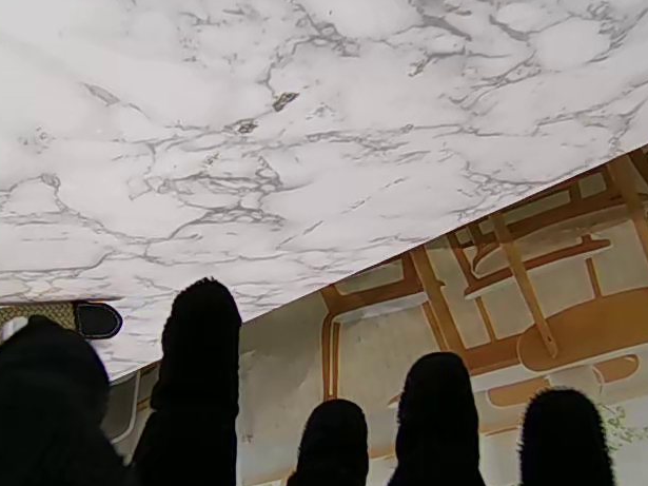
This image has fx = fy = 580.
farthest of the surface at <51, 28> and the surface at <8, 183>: the surface at <8, 183>
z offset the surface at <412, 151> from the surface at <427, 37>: 97 mm
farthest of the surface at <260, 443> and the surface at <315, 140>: the surface at <260, 443>
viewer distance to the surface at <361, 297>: 731 mm
